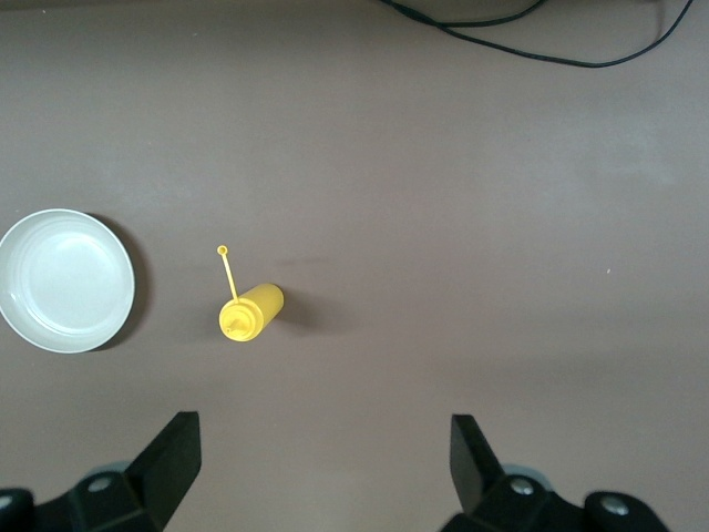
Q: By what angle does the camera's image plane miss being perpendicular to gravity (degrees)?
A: 6
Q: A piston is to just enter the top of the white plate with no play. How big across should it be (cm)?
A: 18.6
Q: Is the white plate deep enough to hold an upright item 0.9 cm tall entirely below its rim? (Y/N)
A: Y
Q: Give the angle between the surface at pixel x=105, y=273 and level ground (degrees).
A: 1
